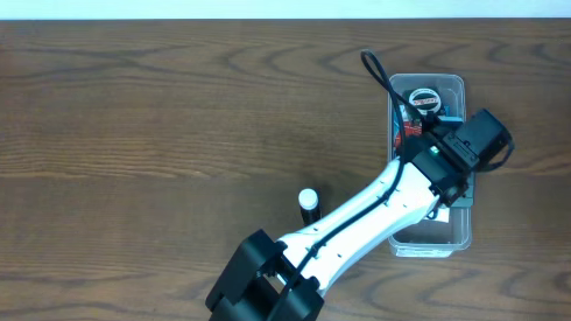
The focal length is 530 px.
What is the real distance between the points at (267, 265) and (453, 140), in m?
0.268
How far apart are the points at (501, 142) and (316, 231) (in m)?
0.276
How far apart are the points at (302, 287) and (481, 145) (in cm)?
28.7
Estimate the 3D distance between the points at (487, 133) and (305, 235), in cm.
26.1
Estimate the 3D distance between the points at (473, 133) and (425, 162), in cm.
9.3
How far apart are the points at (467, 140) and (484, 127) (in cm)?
2.3
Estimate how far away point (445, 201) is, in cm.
58.2
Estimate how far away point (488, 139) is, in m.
0.615
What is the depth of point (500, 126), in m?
0.613
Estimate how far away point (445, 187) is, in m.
0.555
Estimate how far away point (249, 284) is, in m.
0.522
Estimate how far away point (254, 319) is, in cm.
50.4
